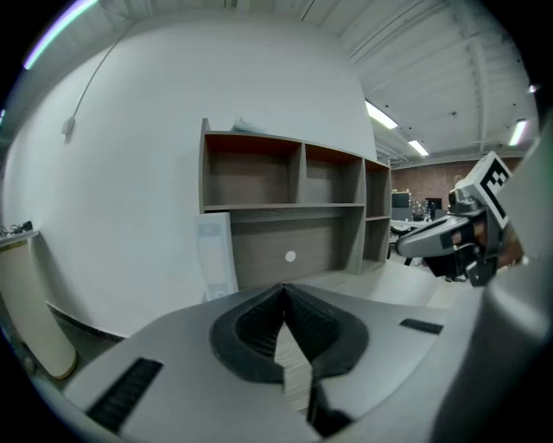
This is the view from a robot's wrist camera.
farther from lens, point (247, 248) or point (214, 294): Point (247, 248).
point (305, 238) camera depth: 583 millimetres.
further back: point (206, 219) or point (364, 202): Point (364, 202).
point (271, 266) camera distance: 544 millimetres.
